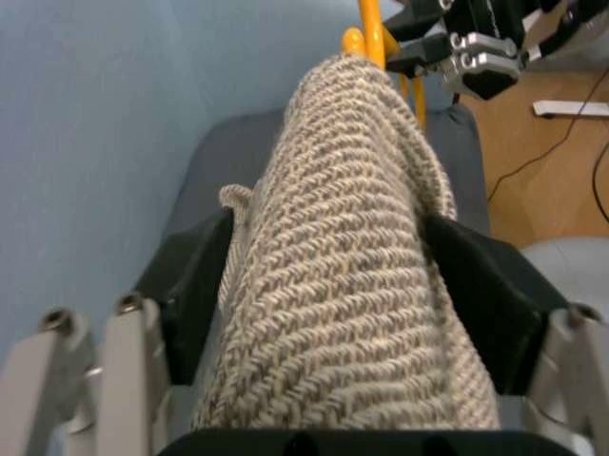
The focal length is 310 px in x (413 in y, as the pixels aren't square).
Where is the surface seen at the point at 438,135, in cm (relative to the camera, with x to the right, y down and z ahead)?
(28.4, -14.9, 63.7)

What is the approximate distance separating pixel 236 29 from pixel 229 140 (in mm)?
173

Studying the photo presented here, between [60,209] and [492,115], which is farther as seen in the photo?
[492,115]

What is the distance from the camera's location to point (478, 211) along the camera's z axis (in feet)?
1.83

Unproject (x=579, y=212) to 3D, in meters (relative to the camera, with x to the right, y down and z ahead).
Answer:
(0.923, -0.047, 1.014)

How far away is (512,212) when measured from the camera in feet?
3.37

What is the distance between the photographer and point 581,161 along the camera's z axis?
1.10 metres

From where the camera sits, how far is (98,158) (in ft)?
1.49

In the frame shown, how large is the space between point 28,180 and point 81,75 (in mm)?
134

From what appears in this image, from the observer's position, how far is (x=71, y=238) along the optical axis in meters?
0.41

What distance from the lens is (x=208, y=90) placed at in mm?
686

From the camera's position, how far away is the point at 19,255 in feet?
1.16

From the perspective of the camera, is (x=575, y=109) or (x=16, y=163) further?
(x=575, y=109)

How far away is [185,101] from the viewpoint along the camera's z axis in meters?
0.65

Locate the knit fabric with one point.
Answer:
(343, 324)

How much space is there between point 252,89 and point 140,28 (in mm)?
235

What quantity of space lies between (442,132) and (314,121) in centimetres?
58.4

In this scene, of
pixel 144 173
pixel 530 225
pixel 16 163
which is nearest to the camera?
pixel 16 163
